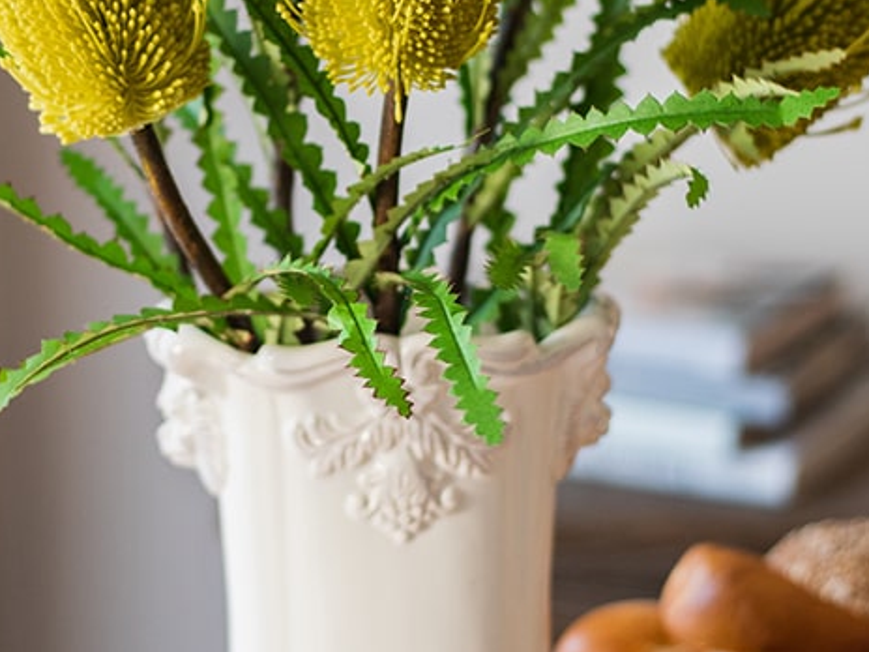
Prompt: How far apart, point to point, are the serrated green leaf near (583, 135) and the vase rim near (394, 347)?
1. 46.3 cm 2. 11.0 cm 3. 22.6 cm
Response: 2

Prompt: What's the real length of the vase rim, longest dimension?
1. 15.2 cm 2. 9.9 cm
Response: 1

